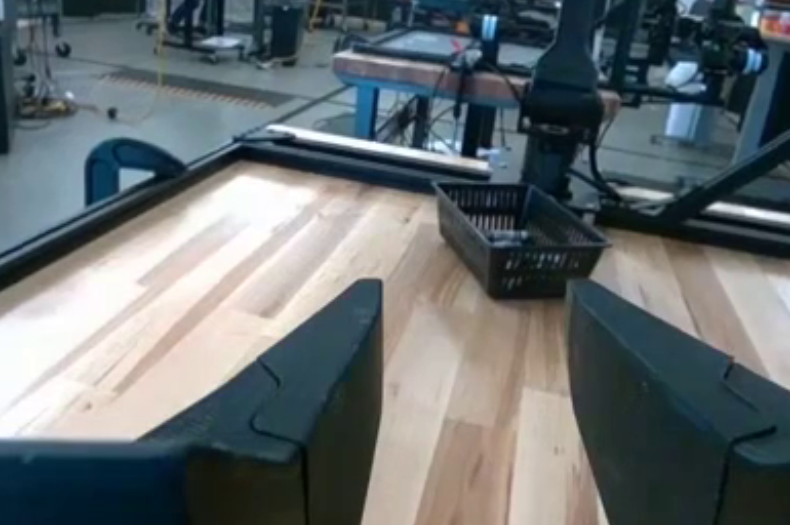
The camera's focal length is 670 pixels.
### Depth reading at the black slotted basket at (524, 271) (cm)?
The range from the camera to the black slotted basket at (524, 271) is 54.3 centimetres.

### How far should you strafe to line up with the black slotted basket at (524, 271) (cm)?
To line the gripper up with the black slotted basket at (524, 271), it needs to move 7.3 centimetres to the right.

